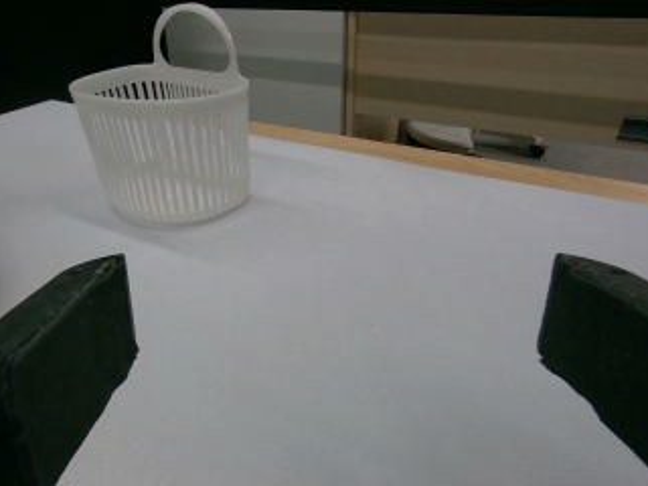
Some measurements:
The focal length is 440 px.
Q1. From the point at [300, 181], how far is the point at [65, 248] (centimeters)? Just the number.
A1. 19.6

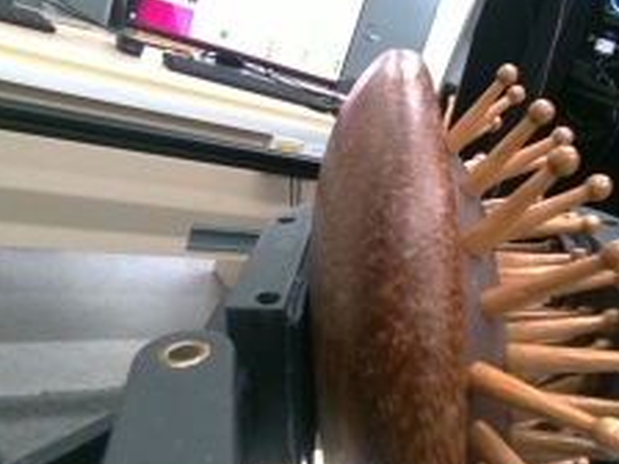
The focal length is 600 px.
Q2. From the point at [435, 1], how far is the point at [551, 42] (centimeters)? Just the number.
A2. 405.3

